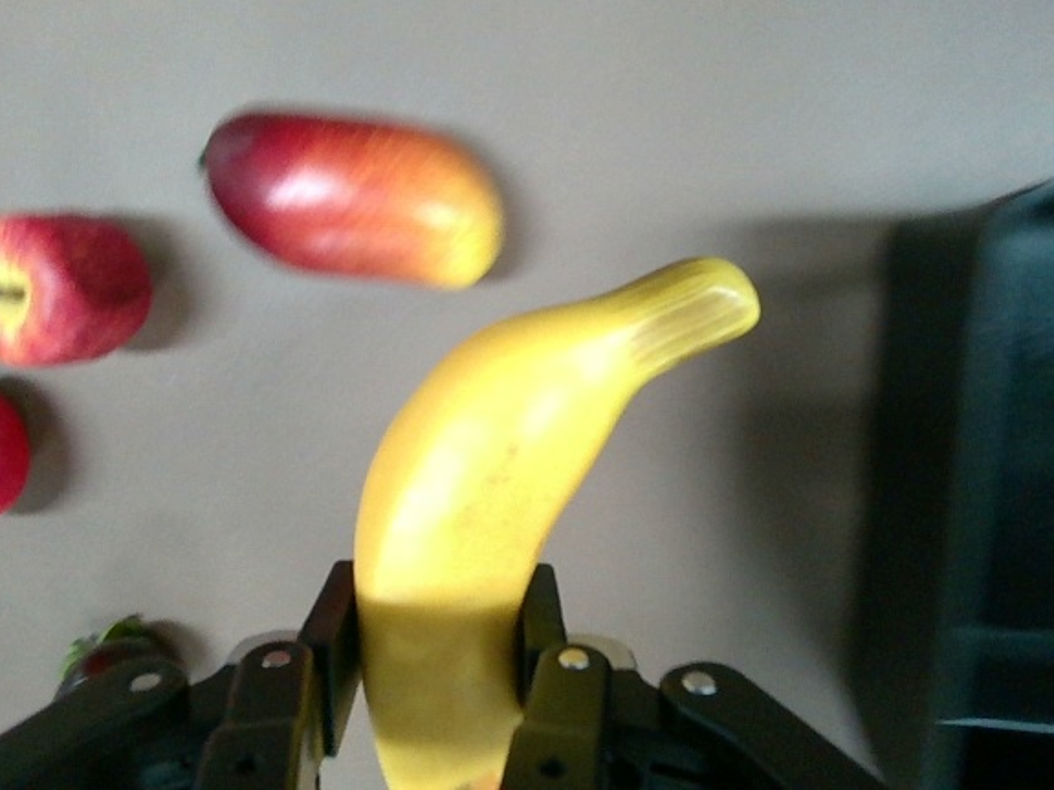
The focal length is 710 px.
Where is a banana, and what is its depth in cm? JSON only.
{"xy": [499, 437], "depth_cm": 12.7}
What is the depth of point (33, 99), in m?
0.327
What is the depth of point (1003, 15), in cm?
25.9
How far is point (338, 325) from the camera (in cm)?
32.5
